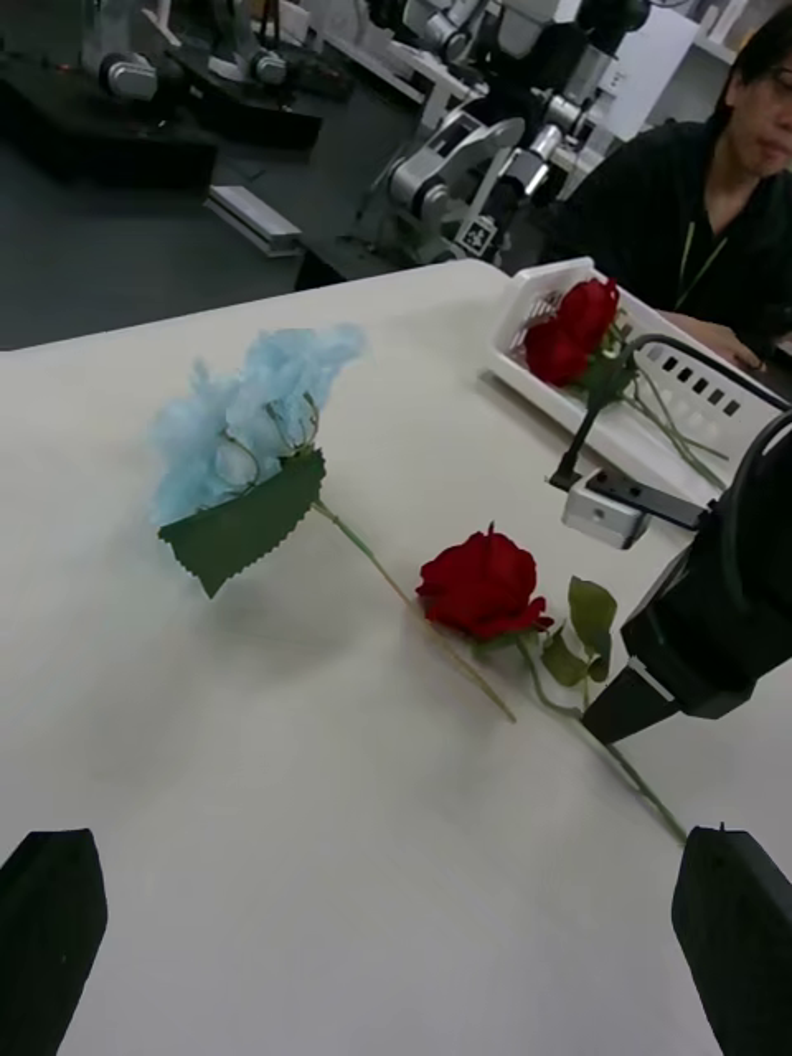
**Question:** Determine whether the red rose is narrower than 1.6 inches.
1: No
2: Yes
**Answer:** 1: No

